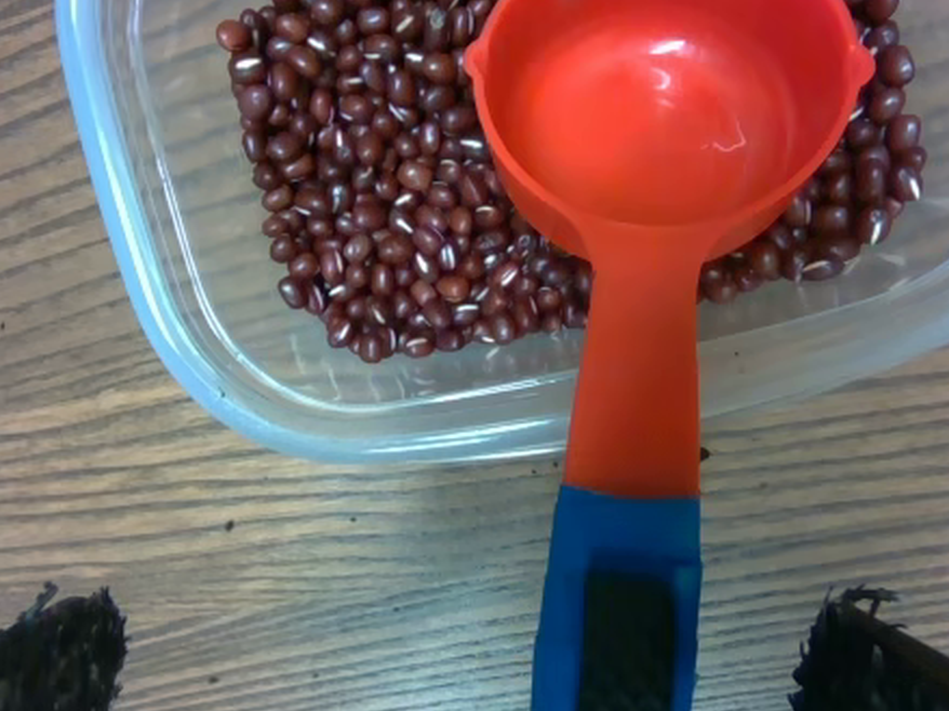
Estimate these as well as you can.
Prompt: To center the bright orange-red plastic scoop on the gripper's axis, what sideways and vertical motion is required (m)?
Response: Shift 0.038 m to the right and 0.064 m up.

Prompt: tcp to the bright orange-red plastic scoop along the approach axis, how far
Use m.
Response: Around 0.077 m to go.

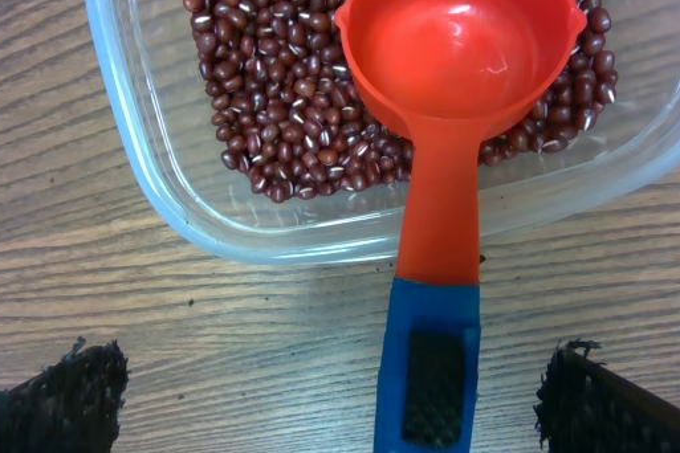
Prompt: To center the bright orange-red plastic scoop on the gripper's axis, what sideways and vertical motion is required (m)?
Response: Shift 0.038 m to the right and 0.064 m up.

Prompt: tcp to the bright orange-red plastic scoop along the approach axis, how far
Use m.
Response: Around 0.078 m to go.

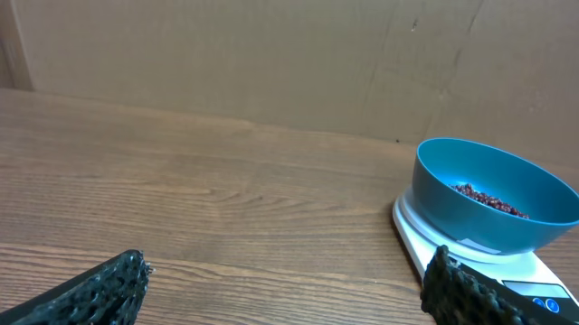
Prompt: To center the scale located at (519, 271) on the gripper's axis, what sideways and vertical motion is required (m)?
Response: Shift 0.246 m to the right and 0.169 m down.

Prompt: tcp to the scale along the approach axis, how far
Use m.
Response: Around 0.159 m to go.

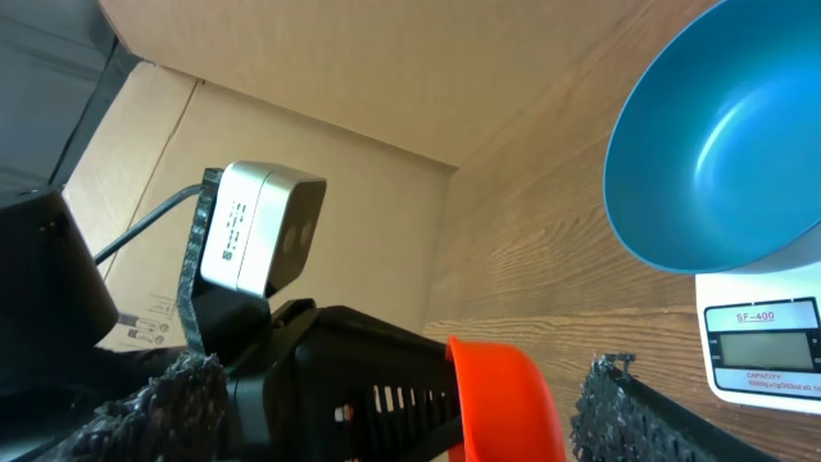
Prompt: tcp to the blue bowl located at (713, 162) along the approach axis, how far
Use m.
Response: Around 0.222 m to go.

